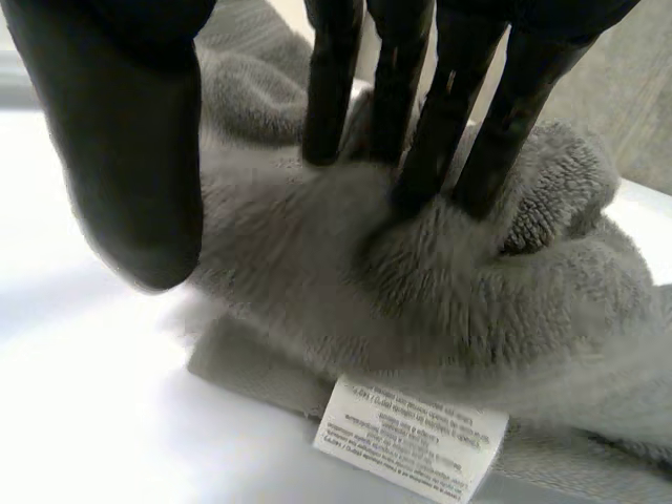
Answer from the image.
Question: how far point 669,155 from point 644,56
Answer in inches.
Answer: ~5.6 inches

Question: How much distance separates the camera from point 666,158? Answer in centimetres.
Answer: Close to 57.6 centimetres.

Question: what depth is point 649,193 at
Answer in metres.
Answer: It's roughly 0.571 metres from the lens.

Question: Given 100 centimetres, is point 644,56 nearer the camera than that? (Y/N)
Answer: Y.

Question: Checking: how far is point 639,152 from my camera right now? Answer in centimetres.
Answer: About 59.6 centimetres.

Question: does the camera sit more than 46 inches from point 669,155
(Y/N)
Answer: N.

